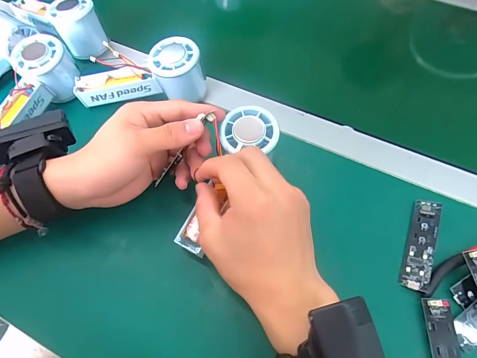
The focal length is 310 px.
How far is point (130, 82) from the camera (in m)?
0.334
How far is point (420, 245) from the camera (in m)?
0.291
